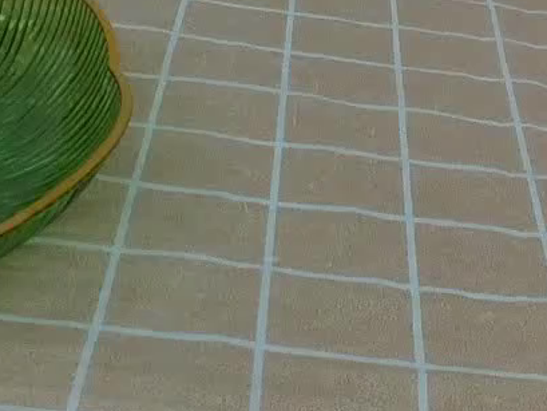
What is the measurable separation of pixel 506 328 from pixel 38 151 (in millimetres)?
167

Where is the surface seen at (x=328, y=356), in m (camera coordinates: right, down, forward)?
(0.016, 0.045, 0.356)

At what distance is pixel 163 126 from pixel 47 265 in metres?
0.098

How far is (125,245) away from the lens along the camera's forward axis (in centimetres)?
39.2

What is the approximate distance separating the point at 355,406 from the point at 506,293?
0.267ft

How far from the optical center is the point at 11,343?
34.6cm

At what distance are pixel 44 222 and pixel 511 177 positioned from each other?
18.6cm

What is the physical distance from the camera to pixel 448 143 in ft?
1.549

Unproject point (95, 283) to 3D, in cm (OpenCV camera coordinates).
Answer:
(-5.5, 2.4, 37.4)

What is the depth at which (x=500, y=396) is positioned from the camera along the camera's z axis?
35.1 cm

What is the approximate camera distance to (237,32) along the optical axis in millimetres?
533

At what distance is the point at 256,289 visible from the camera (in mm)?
380

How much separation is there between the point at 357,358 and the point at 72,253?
97mm

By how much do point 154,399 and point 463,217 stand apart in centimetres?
14.8

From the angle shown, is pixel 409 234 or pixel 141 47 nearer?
pixel 409 234

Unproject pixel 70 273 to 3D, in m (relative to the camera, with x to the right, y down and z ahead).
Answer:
(-0.063, 0.021, 0.376)

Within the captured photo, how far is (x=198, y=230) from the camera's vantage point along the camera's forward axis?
1.327 ft

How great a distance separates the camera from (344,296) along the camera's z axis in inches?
15.08

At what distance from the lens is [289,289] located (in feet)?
1.255
